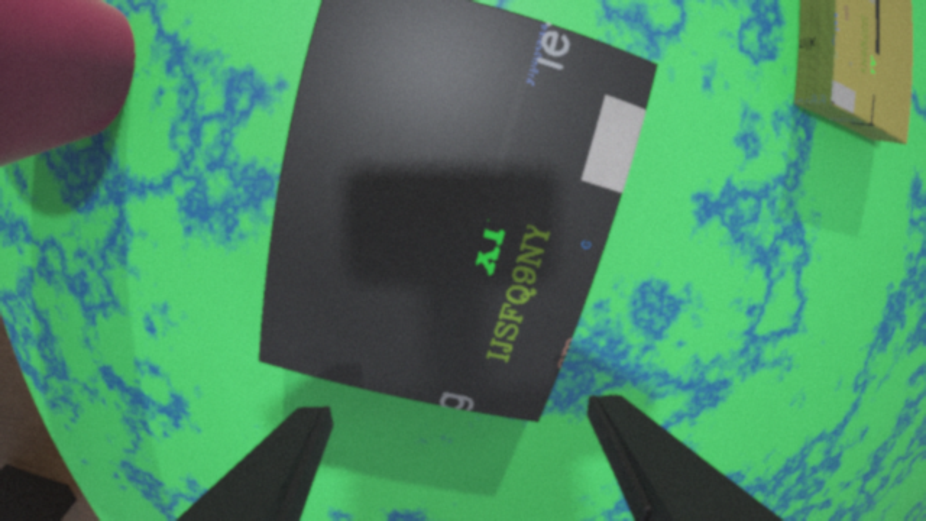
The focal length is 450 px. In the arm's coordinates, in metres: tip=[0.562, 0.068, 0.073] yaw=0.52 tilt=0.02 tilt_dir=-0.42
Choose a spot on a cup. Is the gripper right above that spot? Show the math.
Cup: pixel (60, 73)
Going straight down, the gripper lands at: (454, 330)
Error right in the picture ≈ -0.122 m
Error up in the picture ≈ 0.096 m
Picture right, in the arm's axes = (cos(yaw), sin(yaw)) = (cos(0.52), sin(0.52)) = (0.868, 0.497)
Picture up, in the arm's axes = (-sin(yaw), cos(yaw)) = (-0.497, 0.868)
Move = error right × picture right + error up × picture up = -0.122 × (0.868, 0.497) + 0.096 × (-0.497, 0.868) = (-0.154, 0.023) m
Target = tip + move = (0.562, 0.068) + (-0.154, 0.023) = (0.408, 0.091) m
Distance to move = √((-0.154)² + 0.023²) = 0.156 m
Lined up (within 0.02 m)? 0.156 ≥ 0.02, so no
